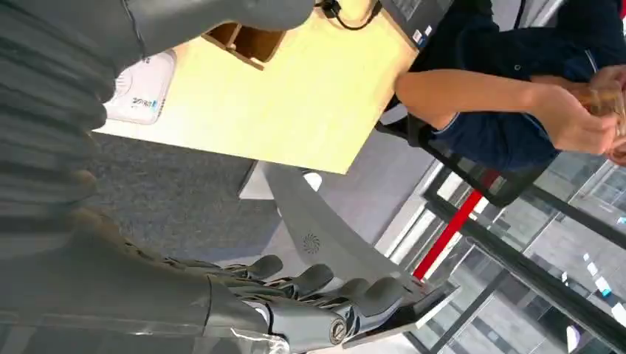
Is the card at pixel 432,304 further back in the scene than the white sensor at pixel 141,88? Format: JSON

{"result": true}

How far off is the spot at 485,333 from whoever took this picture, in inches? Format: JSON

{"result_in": 132}

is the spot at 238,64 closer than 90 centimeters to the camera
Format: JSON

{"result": true}

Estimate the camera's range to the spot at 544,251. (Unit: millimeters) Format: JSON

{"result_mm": 3219}

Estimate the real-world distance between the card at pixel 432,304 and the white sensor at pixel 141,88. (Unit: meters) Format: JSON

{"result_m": 1.14}

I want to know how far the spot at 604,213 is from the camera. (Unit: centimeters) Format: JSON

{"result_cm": 285}

